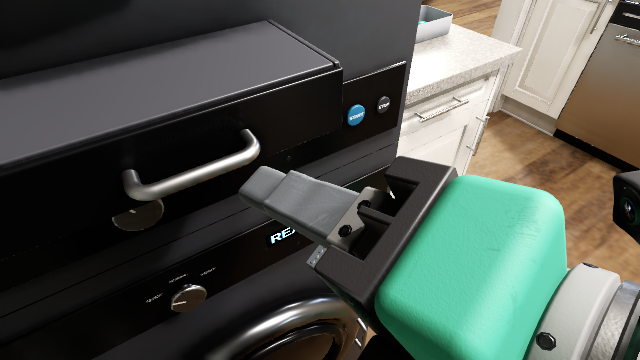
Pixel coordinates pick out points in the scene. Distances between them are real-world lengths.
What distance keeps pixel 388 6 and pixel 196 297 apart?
473 millimetres

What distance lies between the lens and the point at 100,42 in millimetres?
281

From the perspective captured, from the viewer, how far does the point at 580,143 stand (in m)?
2.094

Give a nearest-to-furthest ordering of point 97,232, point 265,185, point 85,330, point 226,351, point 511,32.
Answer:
point 265,185, point 97,232, point 85,330, point 226,351, point 511,32

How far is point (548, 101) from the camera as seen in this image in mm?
2097

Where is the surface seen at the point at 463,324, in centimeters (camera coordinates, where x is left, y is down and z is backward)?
(-2.9, 2.9, -6.8)

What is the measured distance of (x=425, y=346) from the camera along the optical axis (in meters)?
0.072

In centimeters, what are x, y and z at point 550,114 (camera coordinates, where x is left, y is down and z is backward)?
(-142.7, -40.6, -211.0)

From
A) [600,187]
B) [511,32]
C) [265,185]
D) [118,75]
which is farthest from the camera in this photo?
[511,32]

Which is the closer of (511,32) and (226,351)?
(226,351)

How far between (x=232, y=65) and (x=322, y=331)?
623mm

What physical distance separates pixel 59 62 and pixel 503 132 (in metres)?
2.456

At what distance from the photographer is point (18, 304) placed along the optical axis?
378 mm

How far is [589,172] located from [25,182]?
2461 mm

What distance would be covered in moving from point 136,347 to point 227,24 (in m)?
0.498

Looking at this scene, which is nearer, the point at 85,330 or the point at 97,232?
the point at 97,232

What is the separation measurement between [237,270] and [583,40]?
7.168ft

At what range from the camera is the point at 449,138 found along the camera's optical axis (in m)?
1.198

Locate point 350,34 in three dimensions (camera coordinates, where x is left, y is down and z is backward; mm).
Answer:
(-37, -175, -410)

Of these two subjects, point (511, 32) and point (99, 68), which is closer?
point (99, 68)

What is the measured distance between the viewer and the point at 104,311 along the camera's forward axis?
0.444 meters

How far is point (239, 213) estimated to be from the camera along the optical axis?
483 mm

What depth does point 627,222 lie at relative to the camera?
5.36 inches
